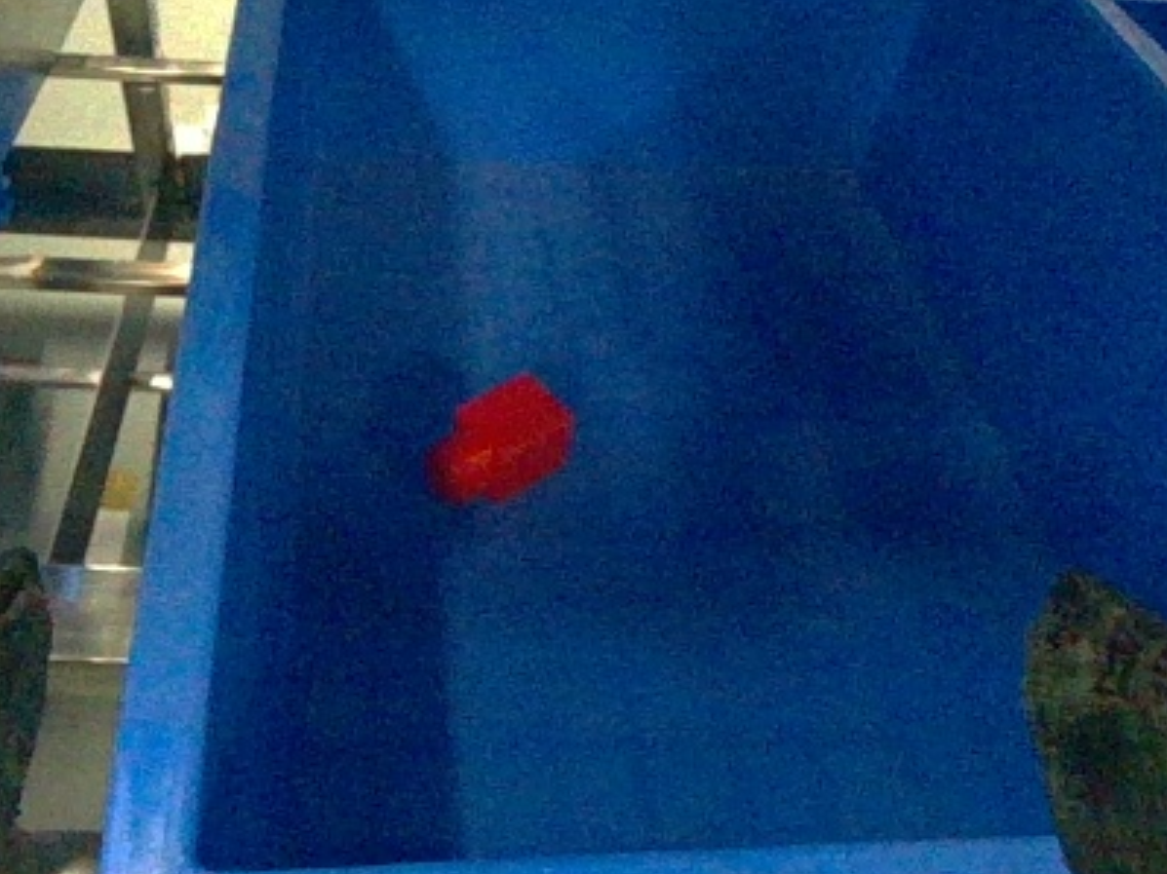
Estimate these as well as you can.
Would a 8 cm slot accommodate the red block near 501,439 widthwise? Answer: yes
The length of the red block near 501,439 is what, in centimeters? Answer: 6.4
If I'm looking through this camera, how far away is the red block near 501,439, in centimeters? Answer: 46.4
